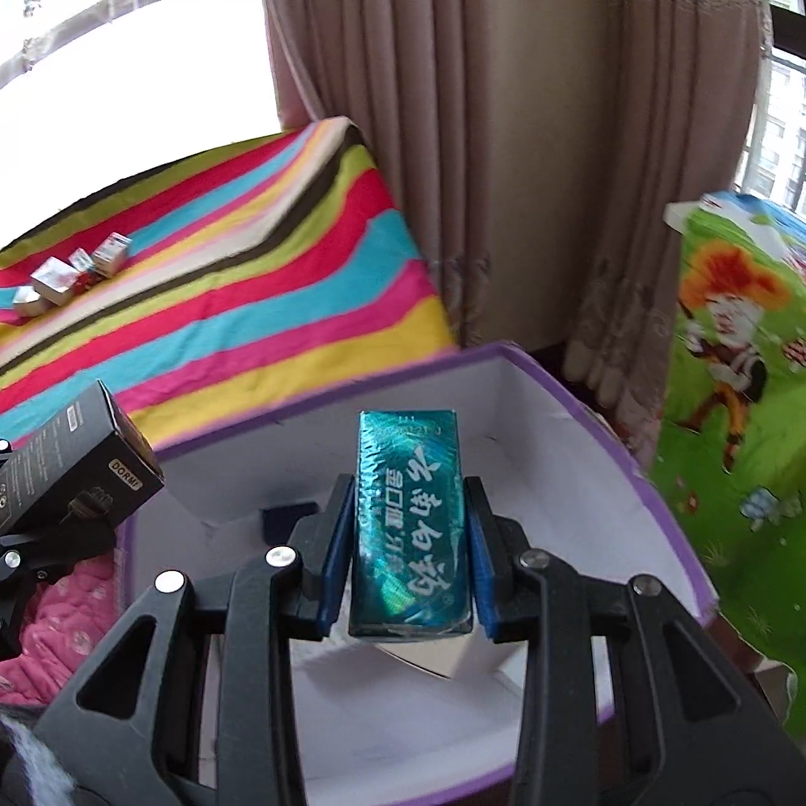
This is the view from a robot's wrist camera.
To grasp the teal box, the gripper must open about three centimetres.
Between the pink curtain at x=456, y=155 and the table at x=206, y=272, the object deeper in the scene is the pink curtain.
The range from the camera to the teal box is ten centimetres.
